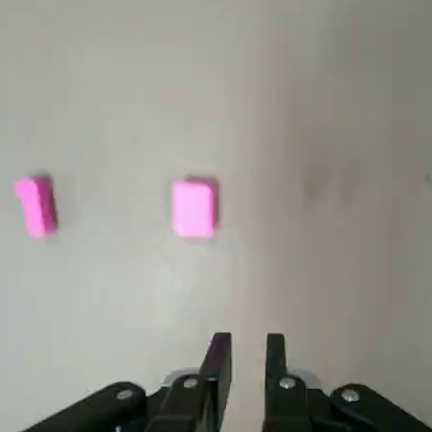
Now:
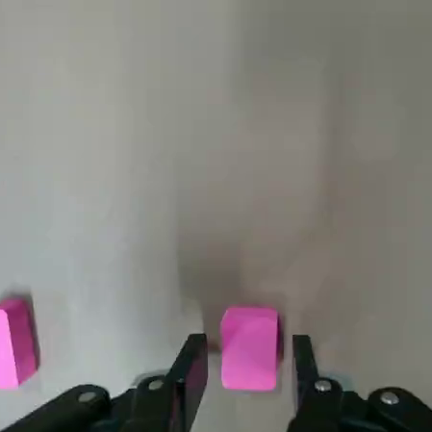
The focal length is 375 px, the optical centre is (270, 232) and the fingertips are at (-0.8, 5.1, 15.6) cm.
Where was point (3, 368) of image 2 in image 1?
[34, 224]
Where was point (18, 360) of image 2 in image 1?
[45, 220]
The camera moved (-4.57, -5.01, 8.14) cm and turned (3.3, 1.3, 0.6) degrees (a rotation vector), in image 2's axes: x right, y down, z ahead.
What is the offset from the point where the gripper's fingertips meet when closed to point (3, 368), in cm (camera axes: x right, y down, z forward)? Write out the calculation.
Match in image 1: (34, 224)
Lens distortion: small
With the camera's turn undone = (34, 224) rotated by (-3.3, -1.3, -0.6) degrees = (22, 248)
Shift in y = 248 − 368 = -120 px
Pixels from centre = 248 − 232 = 16 px
Depth = (focal length × move down − pixels from centre × move ahead) ÷ shift = (375 × (-5.01) − 16 × 8.14) ÷ (-120) = (-1878.75 − 130.24) ÷ (-120) = -2008.99 ÷ (-120) = 16.7 cm
Right of the camera ≈ -12.0 cm
Down from the camera ≈ 6.2 cm
Offset = (right, down, depth) − fingertips = (-12.0, 6.2, 16.7) − (-0.8, 5.1, 15.6) = (-11.2, 1.1, 1.1) cm
Would closing now pinch that exact spot? no
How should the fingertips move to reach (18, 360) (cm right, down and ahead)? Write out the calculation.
Match in image 1: (45, 220)
Lens distortion: small
With the camera's turn undone = (45, 220) rotated by (-3.3, -1.3, -0.6) degrees = (33, 244)
Shift in y = 244 − 360 = -116 px
Pixels from centre = 244 − 232 = 12 px
Depth = (focal length × move down − pixels from centre × move ahead) ÷ shift = (375 × (-5.01) − 12 × 8.14) ÷ (-116) = (-1878.75 − 97.68) ÷ (-116) = -1976.43 ÷ (-116) = 17.0 cm
Right of the camera = (x − centre x) × depth ÷ focal length = (18 − 270) × 17.0 ÷ 375 = -11.4 cm
Down from the camera = (y − centre y) × depth ÷ focal length = (360 − 232) × 17.0 ÷ 375 = 5.8 cm
Offset = (right, down, depth) − fingertips = (-11.4, 5.8, 17.0) − (-0.8, 5.1, 15.6) = (-10.6, 0.7, 1.4) cm
Would closing now pinch that exact spot? no
